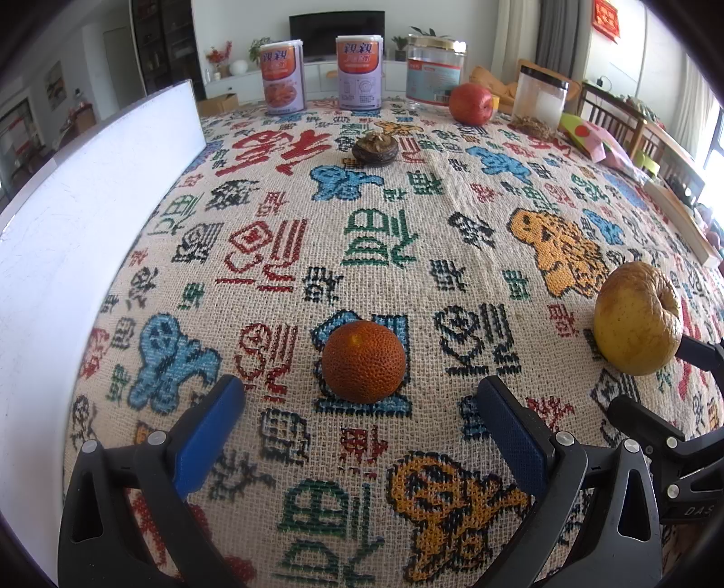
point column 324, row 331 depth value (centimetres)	12.8
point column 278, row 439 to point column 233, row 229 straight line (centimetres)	13.9
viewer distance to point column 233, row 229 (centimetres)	17.4
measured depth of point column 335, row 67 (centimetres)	185.4
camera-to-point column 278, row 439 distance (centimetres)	9.8
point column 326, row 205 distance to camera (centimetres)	18.7
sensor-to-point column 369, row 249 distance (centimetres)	15.9
